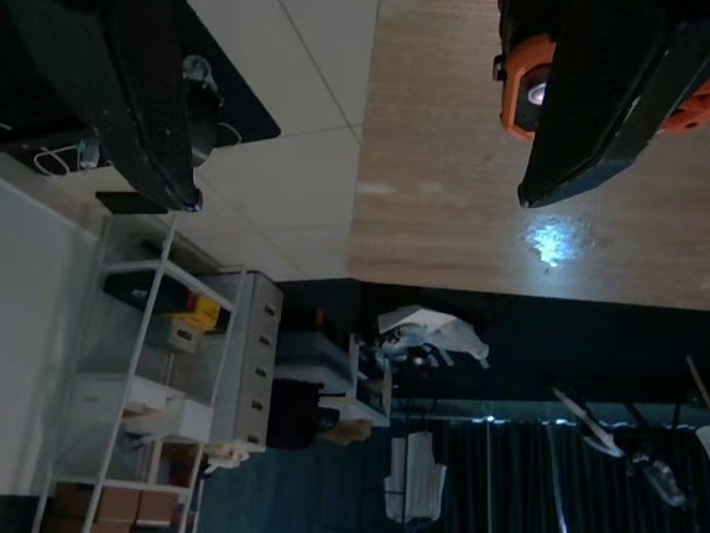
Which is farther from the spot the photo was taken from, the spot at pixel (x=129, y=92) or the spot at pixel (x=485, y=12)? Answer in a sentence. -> It would be the spot at pixel (x=485, y=12).
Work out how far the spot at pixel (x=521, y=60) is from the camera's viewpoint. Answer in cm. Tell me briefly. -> Depth: 20.2 cm.
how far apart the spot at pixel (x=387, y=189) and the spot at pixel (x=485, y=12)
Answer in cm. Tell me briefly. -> About 18.2 cm apart.
